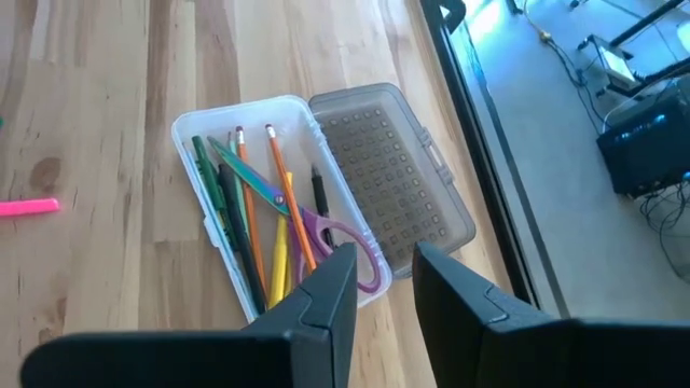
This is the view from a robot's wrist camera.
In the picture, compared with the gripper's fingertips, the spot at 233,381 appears lower.
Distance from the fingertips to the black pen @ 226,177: 24.7 cm.
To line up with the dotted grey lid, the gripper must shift right.
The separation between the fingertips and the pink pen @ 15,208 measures 28.5 cm.
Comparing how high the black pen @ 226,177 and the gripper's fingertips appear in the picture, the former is higher.
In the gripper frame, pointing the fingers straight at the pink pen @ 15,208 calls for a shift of 25.0 cm to the left and 4.1 cm down.
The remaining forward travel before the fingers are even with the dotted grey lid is 30.7 cm.
